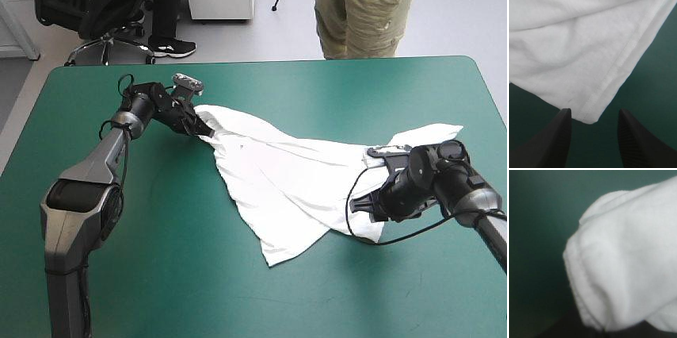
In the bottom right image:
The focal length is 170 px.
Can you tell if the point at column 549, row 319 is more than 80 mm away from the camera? yes
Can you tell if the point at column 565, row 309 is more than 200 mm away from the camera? no
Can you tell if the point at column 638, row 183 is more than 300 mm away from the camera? no
